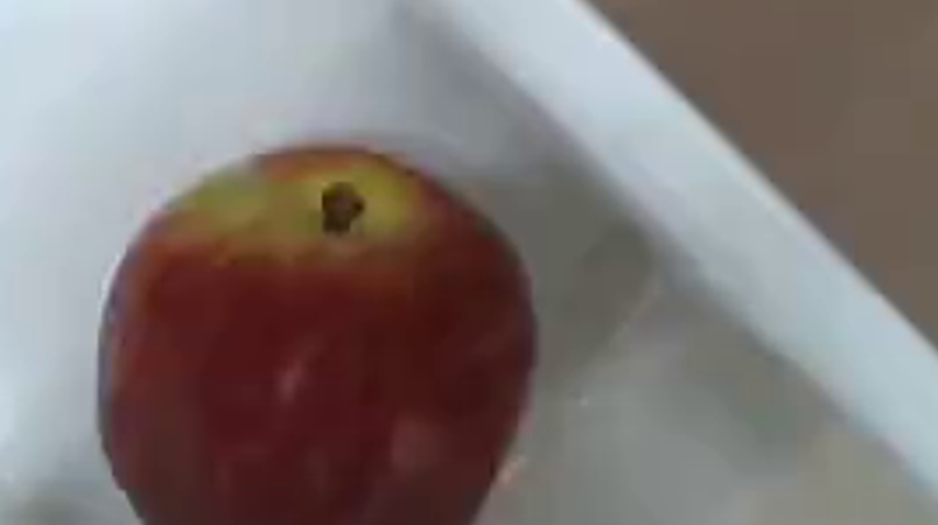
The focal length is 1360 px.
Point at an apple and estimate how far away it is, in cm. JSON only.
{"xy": [320, 316], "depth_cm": 19.9}
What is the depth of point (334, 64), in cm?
25.5
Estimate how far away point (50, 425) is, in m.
0.271
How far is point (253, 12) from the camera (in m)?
0.252
